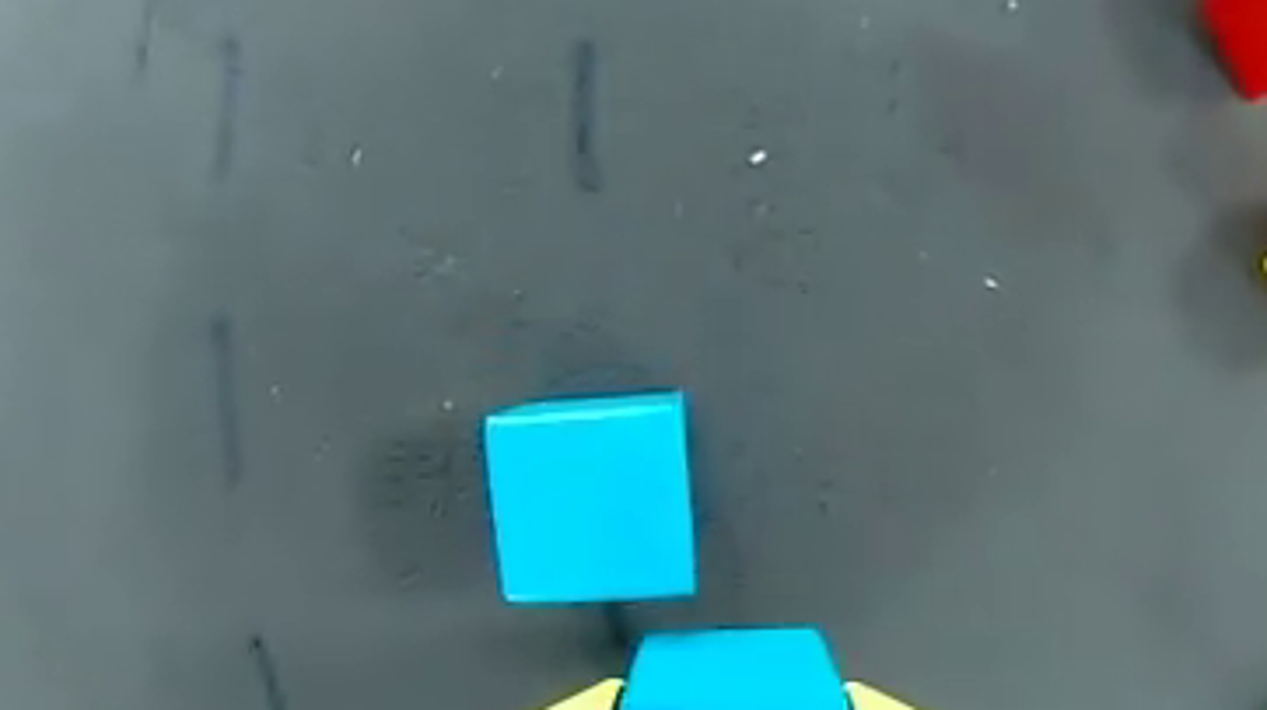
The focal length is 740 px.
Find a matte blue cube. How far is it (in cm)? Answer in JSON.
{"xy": [586, 470], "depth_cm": 10.8}
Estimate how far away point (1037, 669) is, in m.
0.146
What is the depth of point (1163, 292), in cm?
14.2
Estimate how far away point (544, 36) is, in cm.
13.1
